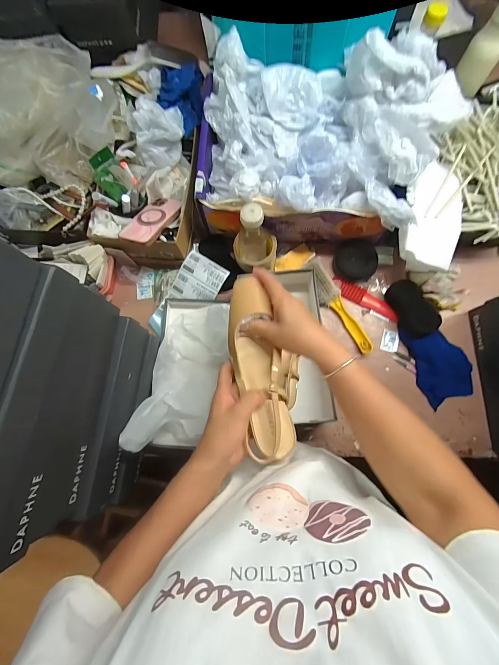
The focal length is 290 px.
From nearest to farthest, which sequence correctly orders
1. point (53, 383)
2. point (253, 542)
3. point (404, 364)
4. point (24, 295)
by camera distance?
point (253, 542), point (24, 295), point (53, 383), point (404, 364)

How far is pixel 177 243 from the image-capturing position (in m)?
0.589

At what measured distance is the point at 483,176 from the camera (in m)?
0.579

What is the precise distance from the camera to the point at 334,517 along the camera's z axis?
9.94 inches

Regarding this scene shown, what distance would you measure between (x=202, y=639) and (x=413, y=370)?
584mm

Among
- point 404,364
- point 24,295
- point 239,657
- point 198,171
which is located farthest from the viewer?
point 404,364

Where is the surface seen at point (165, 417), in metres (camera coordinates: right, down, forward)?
(-0.157, 0.159, 0.547)

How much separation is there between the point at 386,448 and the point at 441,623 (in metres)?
0.153

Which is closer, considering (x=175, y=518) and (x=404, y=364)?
(x=175, y=518)

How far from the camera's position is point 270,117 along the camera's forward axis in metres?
0.557

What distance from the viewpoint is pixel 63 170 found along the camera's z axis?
0.585 metres

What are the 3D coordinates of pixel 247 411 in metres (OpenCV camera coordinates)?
(-0.003, 0.095, 0.350)

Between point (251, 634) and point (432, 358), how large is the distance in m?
0.588

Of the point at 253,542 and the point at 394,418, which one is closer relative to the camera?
the point at 253,542

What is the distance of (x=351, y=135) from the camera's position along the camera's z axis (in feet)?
1.843

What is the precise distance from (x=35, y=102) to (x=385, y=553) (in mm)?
835

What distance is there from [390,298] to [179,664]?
2.101 feet

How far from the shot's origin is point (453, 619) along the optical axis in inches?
6.90

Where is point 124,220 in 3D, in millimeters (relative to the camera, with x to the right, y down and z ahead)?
(-261, -235, 613)

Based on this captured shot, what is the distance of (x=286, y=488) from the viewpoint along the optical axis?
0.301 m

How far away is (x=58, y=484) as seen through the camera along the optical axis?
0.359 meters

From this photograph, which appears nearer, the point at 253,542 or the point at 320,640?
the point at 320,640

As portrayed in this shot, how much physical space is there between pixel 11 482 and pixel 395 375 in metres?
0.633
